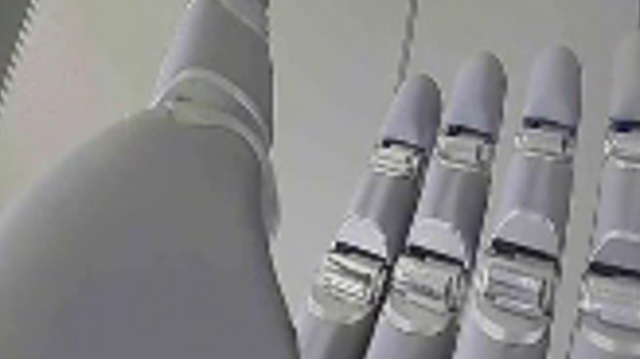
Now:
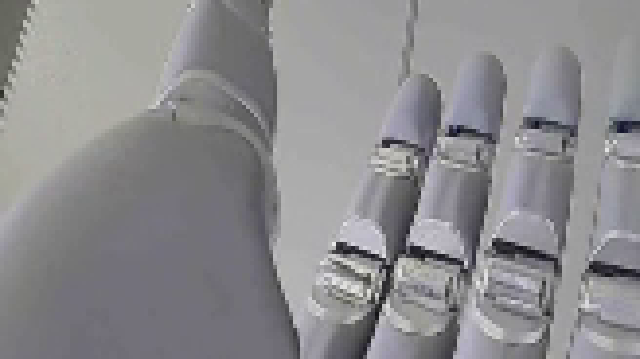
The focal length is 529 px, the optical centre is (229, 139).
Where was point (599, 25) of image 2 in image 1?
[591, 58]
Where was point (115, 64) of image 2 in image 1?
[113, 70]
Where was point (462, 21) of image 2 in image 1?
[457, 47]
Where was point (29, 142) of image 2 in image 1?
[25, 142]
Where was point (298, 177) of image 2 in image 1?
[291, 192]
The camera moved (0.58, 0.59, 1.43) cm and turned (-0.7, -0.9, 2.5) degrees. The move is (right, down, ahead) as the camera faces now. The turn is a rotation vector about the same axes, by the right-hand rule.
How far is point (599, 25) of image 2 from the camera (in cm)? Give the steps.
Same point in image 1: (591, 58)
Lens distortion: too large to triangulate
Estimated depth ≈ 82.5 cm
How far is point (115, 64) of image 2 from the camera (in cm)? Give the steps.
Same point in image 1: (113, 70)
Lens distortion: too large to triangulate
Estimated depth ≈ 111.5 cm
